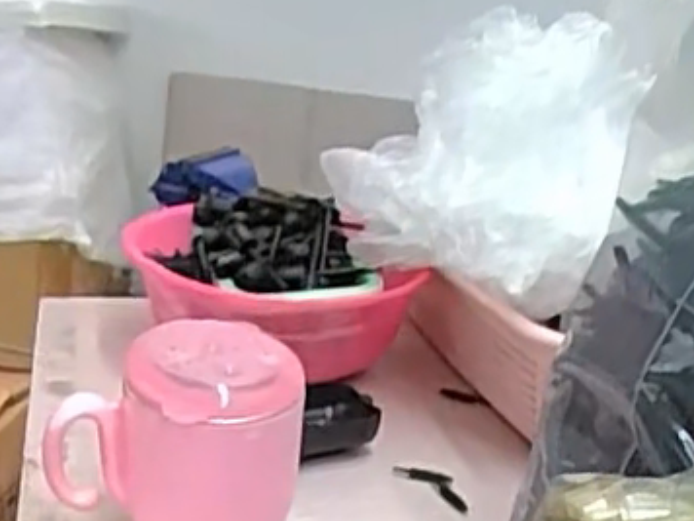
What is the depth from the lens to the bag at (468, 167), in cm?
66.3
